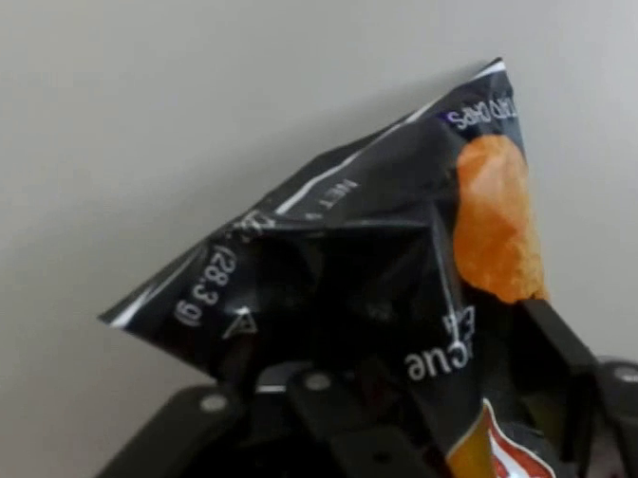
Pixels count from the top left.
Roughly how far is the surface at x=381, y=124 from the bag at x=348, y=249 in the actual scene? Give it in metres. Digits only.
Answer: 0.061
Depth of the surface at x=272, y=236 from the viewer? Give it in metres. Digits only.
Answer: 0.144
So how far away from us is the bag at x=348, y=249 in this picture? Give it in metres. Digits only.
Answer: 0.146
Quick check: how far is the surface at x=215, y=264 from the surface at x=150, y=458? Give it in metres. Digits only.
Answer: 0.051
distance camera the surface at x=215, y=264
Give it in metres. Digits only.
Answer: 0.145
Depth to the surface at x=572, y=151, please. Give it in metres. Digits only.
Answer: 0.207
